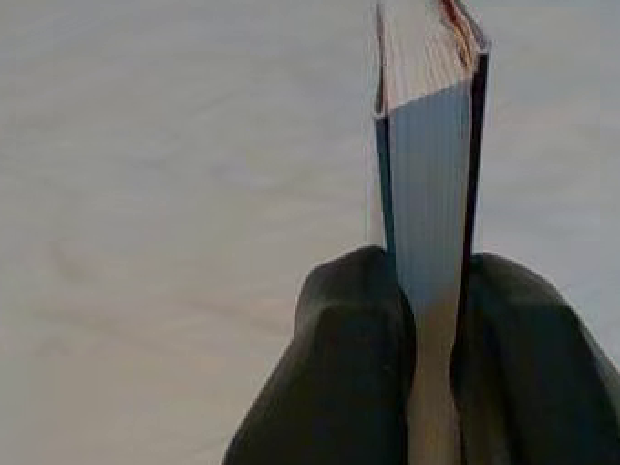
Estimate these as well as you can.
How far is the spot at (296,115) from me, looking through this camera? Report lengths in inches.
21.5 in, roughly.
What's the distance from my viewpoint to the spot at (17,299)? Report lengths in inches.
About 16.1 in.
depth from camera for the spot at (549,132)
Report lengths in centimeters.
It's roughly 48.4 cm from the lens.
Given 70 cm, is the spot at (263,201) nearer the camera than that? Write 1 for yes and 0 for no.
1
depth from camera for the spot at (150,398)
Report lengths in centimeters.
It's 33.9 cm away.
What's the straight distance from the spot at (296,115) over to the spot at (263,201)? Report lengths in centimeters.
It's about 10.8 cm.
